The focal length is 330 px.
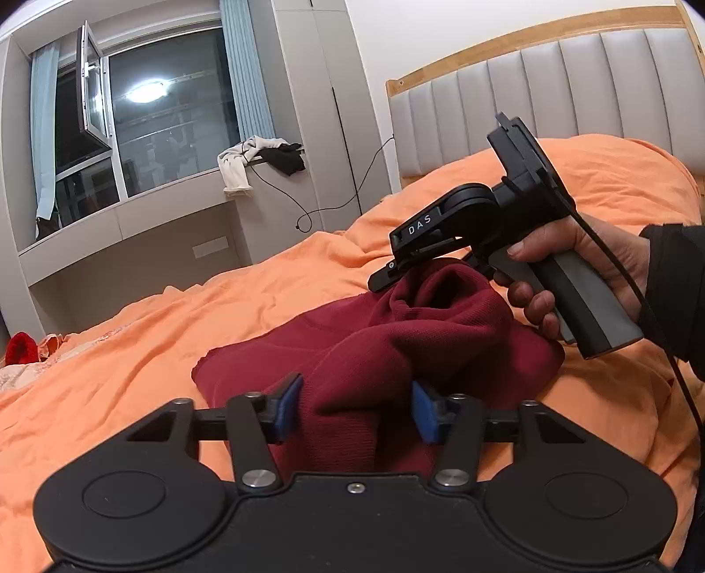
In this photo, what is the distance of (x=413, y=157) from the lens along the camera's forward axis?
152.3cm

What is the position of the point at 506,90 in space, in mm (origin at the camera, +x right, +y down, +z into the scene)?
(546, -821, 959)

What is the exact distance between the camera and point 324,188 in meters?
1.98

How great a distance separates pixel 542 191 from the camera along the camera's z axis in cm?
19.8

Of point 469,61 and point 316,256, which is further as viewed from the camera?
point 469,61

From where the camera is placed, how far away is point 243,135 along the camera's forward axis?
204.0cm

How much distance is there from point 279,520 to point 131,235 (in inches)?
76.27

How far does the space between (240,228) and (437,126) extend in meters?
1.22

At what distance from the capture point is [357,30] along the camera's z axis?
175.3 cm

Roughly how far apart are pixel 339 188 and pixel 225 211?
2.795 ft

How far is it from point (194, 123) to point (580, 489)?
3.03m

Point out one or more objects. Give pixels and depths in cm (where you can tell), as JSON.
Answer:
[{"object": "orange bedcover", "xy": [146, 340]}, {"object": "dark red sweater", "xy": [375, 348]}, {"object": "grey padded headboard", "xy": [551, 88], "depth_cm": 81.2}]

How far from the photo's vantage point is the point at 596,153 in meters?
0.49

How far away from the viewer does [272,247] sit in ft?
6.20

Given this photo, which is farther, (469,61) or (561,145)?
(469,61)

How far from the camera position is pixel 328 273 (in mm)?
575

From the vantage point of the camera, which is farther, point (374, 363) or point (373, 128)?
point (373, 128)

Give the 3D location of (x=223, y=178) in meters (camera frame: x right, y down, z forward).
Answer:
(-0.779, -0.729, 1.650)
